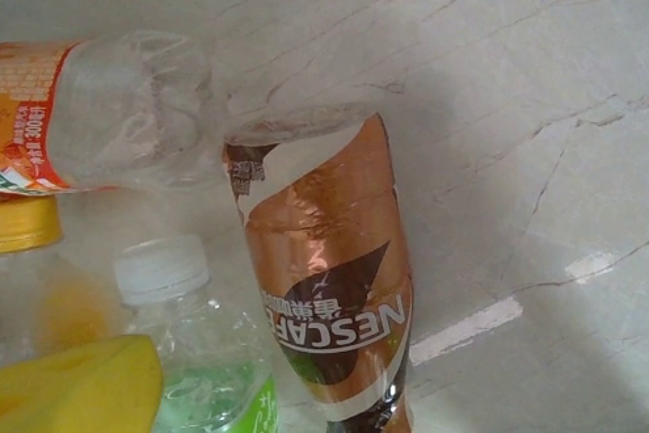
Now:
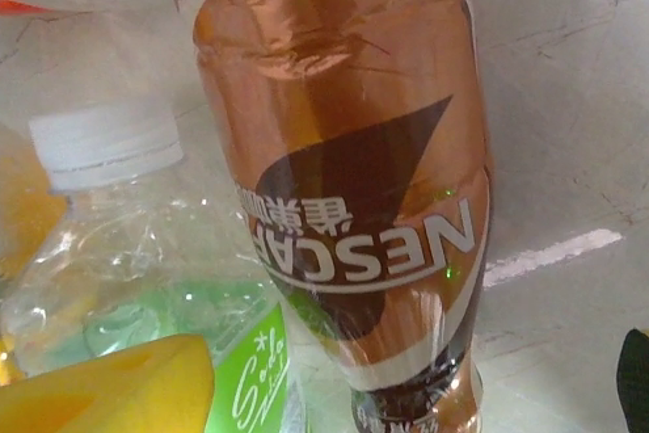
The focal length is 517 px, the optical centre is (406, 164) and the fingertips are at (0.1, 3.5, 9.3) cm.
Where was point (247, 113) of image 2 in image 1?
[283, 256]
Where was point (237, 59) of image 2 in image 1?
[281, 230]
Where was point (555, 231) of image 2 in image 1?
[451, 309]
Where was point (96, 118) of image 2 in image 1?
[161, 258]
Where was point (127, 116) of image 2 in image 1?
[180, 255]
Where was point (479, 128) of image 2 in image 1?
[404, 255]
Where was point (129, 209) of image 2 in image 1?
[176, 316]
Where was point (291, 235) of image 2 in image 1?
[305, 321]
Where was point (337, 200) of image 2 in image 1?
[333, 300]
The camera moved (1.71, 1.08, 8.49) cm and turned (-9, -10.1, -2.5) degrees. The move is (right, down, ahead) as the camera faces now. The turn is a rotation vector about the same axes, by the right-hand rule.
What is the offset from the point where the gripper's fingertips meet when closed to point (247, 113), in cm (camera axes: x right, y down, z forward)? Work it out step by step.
Same point in image 1: (283, 256)
Lens distortion: small
With the camera's turn undone = (283, 256) rotated by (9, 10.1, 2.5) degrees = (376, 169)
Disparity in x = 376 - 247 = 129 px
Pixels from centre = 376 - 406 = -30 px
Depth = (focal length × move right - pixels from centre × move ahead) / disparity = (517 × 1.71 - (-30) × 8.49) / 129 = (884.07 - (-254.7)) / 129 = 1138.77 / 129 = 8.8 cm
Right of the camera = (x - centre x) × depth / focal length = (247 - 406) × 8.8 / 517 = -2.7 cm
Down from the camera = (y - centre y) × depth / focal length = (113 - 164) × 8.8 / 517 = -0.9 cm
From the fingertips = (right, down, depth) - fingertips = (-2.7, -0.9, 8.8) - (0.1, 3.5, 9.3) = (-2.8, -4.4, -0.5) cm
Is that point where the fingertips would close? no
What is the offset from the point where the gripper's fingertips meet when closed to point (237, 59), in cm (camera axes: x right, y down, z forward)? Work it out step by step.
Same point in image 1: (281, 230)
Lens distortion: small
With the camera's turn undone = (281, 230) rotated by (9, 10.1, 2.5) degrees = (374, 144)
Disparity in x = 374 - 237 = 137 px
Pixels from centre = 374 - 406 = -32 px
Depth = (focal length × move right - pixels from centre × move ahead) / disparity = (517 × 1.71 - (-32) × 8.49) / 137 = (884.07 - (-271.68)) / 137 = 1155.75 / 137 = 8.4 cm
Right of the camera = (x - centre x) × depth / focal length = (237 - 406) × 8.4 / 517 = -2.7 cm
Down from the camera = (y - centre y) × depth / focal length = (59 - 164) × 8.4 / 517 = -1.7 cm
From the fingertips = (right, down, depth) - fingertips = (-2.7, -1.7, 8.4) - (0.1, 3.5, 9.3) = (-2.8, -5.2, -0.9) cm
Is that point where the fingertips would close? no
